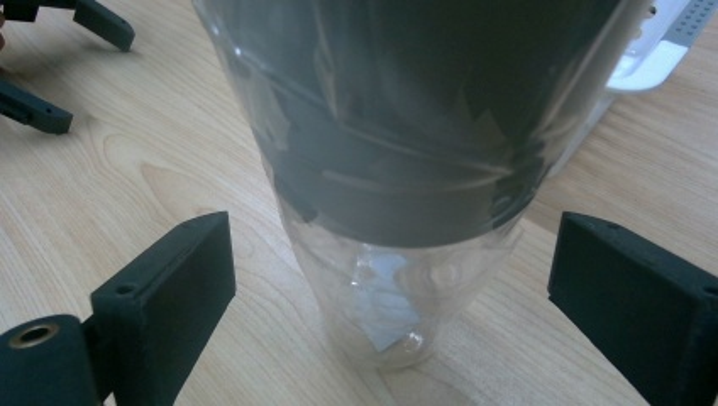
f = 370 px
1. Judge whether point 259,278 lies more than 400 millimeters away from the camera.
no
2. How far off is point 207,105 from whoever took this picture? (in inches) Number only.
10.2
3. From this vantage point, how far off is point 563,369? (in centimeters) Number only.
15.4
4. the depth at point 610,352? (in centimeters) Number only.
7.5
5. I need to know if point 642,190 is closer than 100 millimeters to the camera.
no
